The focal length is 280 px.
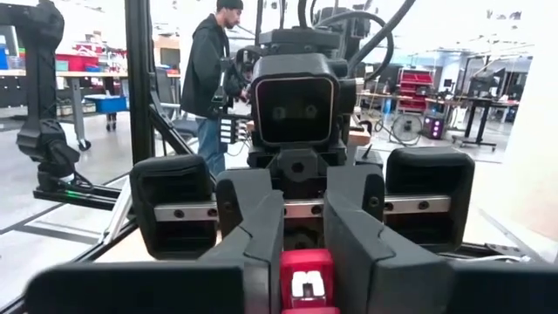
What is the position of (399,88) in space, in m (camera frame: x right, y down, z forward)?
(2.097, -1.160, 4.846)

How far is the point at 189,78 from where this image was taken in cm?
186.3

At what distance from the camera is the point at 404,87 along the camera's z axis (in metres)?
4.836

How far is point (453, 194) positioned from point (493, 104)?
561.8 cm

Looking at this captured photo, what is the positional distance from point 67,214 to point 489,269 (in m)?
2.713

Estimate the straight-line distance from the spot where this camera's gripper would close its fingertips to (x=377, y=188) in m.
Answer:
0.048

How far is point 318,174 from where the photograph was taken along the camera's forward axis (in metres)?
0.153

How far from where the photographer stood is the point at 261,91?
6.04 inches

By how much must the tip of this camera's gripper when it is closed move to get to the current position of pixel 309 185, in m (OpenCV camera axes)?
(0.006, -0.003, 0.042)

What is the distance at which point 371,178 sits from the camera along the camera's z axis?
0.138 m

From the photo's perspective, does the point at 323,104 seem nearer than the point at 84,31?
Yes

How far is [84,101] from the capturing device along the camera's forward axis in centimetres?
382.2

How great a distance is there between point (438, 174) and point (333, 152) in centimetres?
5.7

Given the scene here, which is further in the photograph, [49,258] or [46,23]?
[49,258]

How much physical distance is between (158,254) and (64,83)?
13.834ft

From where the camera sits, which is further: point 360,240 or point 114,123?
point 114,123

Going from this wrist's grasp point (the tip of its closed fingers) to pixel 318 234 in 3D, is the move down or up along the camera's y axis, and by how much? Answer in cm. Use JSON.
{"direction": "down", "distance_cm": 1.9}

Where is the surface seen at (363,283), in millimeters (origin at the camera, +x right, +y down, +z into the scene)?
(21, 31, 68)

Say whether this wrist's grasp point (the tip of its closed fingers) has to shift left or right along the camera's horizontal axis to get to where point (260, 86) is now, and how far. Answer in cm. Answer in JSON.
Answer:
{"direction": "left", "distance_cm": 2.0}

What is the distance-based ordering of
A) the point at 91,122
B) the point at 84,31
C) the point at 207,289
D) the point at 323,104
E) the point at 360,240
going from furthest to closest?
the point at 91,122 → the point at 84,31 → the point at 323,104 → the point at 360,240 → the point at 207,289

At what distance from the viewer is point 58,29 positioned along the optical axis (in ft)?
2.220

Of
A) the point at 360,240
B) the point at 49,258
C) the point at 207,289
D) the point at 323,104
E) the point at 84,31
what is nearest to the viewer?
the point at 207,289

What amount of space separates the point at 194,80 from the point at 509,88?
5.020 meters

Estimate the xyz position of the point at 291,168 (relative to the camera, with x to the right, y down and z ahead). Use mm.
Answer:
(7, 7, 151)

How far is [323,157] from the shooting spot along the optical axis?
6.53 inches

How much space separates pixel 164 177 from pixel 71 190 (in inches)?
25.04

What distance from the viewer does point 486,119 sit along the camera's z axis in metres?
4.731
